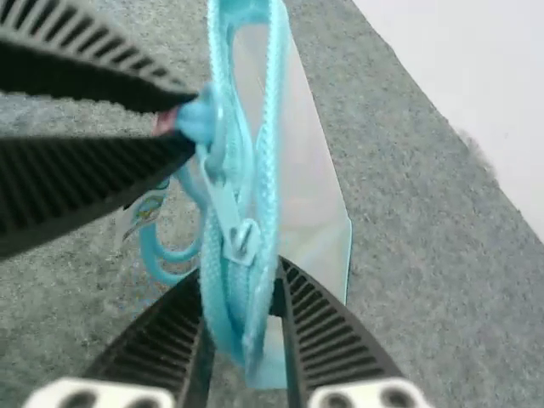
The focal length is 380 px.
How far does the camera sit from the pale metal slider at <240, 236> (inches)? 4.1 inches, roughly.
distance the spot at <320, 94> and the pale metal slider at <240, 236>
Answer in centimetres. 27.6 centimetres
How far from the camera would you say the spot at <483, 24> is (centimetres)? Its depth is about 37.7 centimetres.
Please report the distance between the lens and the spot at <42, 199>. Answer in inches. Around 3.3 inches.
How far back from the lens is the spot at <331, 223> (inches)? Depth: 11.9 inches.
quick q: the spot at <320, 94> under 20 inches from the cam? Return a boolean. true
